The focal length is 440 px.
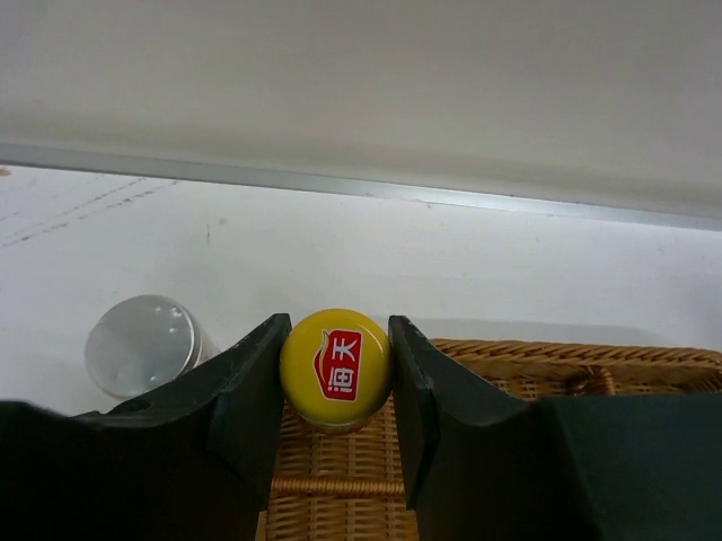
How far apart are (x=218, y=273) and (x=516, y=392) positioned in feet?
0.952

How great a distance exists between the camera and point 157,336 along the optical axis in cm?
23.8

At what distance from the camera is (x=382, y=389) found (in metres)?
0.119

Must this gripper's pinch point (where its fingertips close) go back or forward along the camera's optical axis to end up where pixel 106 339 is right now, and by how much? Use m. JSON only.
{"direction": "forward", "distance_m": 0.085}

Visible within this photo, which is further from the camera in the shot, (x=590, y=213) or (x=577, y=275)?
(x=590, y=213)

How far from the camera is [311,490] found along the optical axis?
0.950 ft

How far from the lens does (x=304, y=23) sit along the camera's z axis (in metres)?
0.337

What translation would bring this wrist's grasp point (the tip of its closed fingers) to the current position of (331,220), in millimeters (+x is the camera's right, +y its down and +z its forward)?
(-17, -74, 302)

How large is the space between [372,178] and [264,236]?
0.449 ft

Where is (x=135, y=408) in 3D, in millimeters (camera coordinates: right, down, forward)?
(-36, 22, 73)

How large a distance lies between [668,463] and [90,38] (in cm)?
46.6

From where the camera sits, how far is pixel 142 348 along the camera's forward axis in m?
0.234

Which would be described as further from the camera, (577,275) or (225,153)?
(225,153)

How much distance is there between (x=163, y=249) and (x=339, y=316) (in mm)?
352

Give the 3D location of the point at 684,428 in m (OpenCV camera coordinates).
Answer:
(0.024, 0.011, 0.032)

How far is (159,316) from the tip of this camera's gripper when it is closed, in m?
0.138

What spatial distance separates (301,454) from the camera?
349 mm

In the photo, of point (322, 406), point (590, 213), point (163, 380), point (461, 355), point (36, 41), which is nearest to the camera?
point (322, 406)

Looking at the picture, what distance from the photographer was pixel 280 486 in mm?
288

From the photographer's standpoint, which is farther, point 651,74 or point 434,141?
point 434,141

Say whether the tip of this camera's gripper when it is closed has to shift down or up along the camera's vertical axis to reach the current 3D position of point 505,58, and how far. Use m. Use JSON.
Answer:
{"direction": "up", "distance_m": 0.192}

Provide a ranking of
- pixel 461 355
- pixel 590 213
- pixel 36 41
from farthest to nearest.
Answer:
1. pixel 590 213
2. pixel 36 41
3. pixel 461 355

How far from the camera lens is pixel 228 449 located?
0.257 feet

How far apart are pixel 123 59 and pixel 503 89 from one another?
33.3 cm

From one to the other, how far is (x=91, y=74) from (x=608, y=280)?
0.535m

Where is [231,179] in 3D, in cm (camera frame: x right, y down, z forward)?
(-13.0, -10.5, 47.3)

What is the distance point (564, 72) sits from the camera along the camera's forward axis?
0.358 m
